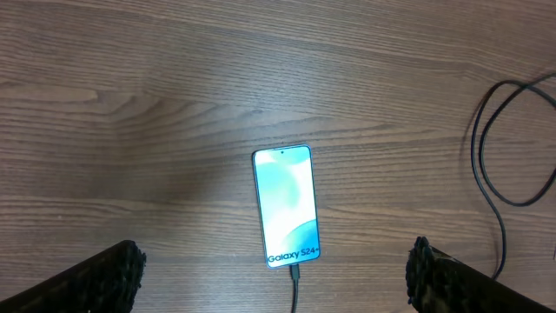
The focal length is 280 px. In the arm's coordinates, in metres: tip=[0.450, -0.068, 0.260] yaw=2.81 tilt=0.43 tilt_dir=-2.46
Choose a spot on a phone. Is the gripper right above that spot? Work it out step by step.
Phone: pixel (282, 164)
Going straight down, the gripper lands at: (226, 163)
Gap right in the image ≈ 0.070 m
Gap up in the image ≈ -0.001 m
Image right, in the arm's axes = (cos(yaw), sin(yaw)) = (cos(2.81), sin(2.81)) = (-0.946, 0.326)
Image up, in the arm's axes = (-sin(yaw), cos(yaw)) = (-0.326, -0.946)
Move = gap right × image right + gap up × image up = 0.070 × (-0.946, 0.326) + (-0.001) × (-0.326, -0.946) = (-0.066, 0.024) m
Goal = tip + move = (0.450, -0.068) + (-0.066, 0.024) = (0.384, -0.044) m
Length of the move = √((-0.066)² + 0.024²) = 0.070 m
Lined up (within 0.02 m)? 0.070 ≥ 0.02, so no
